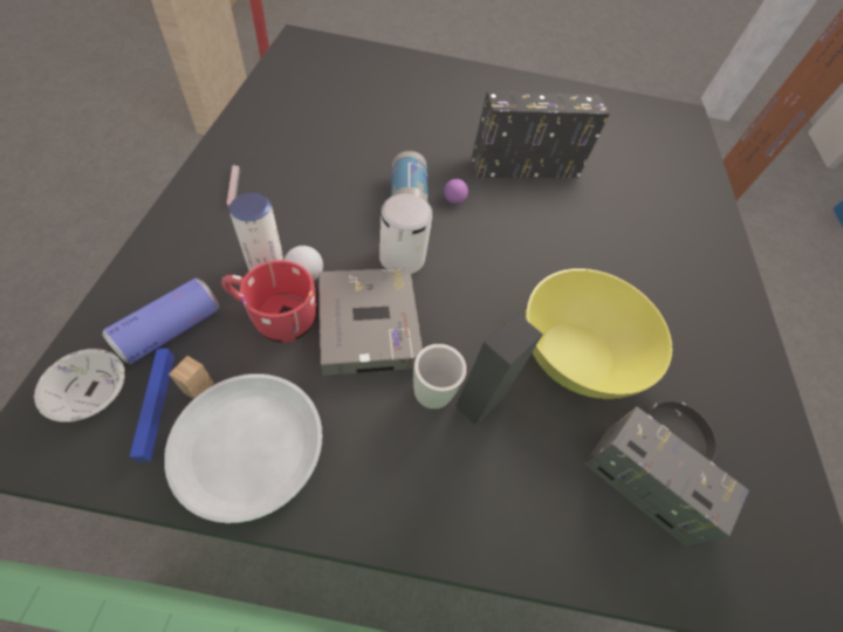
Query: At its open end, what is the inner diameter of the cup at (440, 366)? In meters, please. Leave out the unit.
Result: 0.06
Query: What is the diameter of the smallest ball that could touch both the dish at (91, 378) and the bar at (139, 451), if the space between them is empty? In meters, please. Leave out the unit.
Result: 0.03
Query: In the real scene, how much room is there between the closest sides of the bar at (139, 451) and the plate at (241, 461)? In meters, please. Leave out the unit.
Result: 0.02
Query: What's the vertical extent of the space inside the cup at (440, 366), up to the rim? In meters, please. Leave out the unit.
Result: 0.07
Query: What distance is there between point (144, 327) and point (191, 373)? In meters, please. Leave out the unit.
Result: 0.10
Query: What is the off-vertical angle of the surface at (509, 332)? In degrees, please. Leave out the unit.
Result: 90
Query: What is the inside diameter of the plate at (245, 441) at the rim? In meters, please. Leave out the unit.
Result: 0.17
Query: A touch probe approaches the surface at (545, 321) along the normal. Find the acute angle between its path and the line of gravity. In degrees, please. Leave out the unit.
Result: 45
